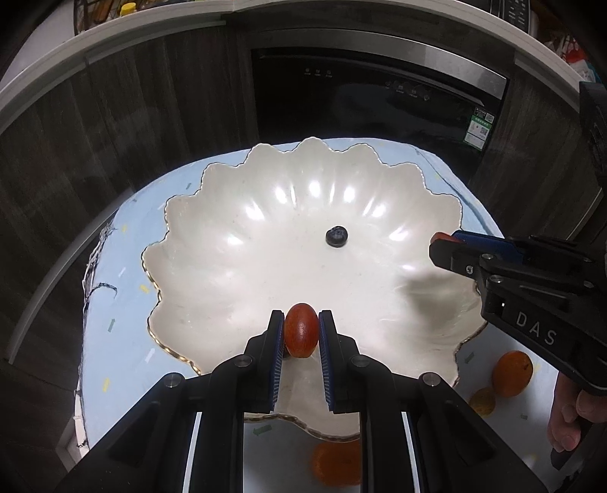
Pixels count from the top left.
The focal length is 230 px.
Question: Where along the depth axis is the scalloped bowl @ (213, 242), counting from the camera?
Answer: 0.216 meters

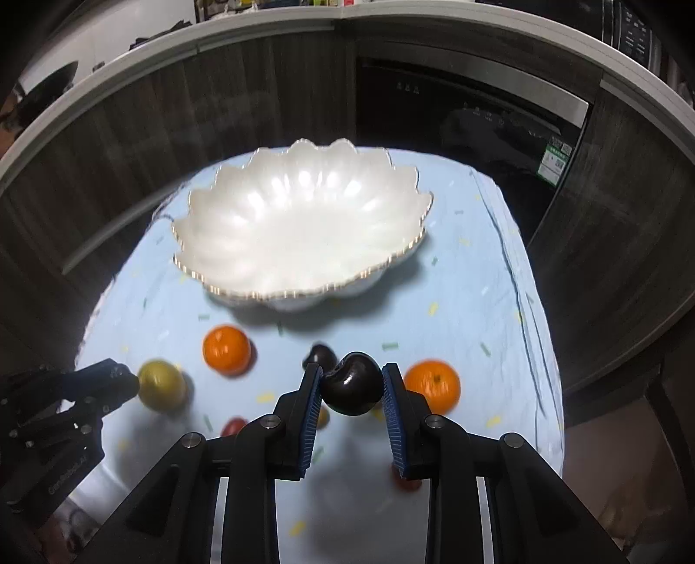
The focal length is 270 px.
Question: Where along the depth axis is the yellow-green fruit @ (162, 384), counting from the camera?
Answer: 0.170 meters

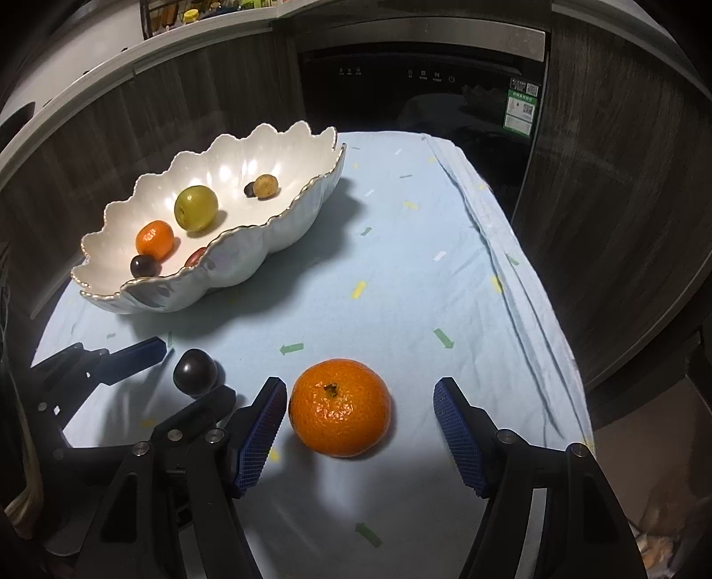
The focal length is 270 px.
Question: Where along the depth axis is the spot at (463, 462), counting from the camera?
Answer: 0.079 meters

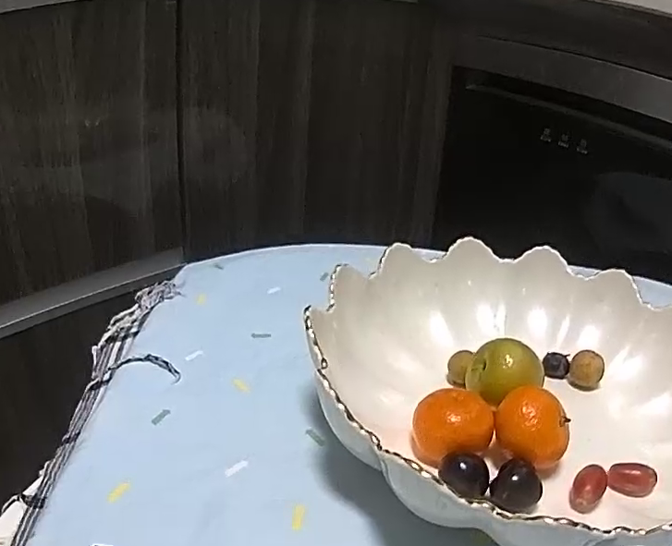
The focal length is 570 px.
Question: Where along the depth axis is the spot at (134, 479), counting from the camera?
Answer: 0.276 meters

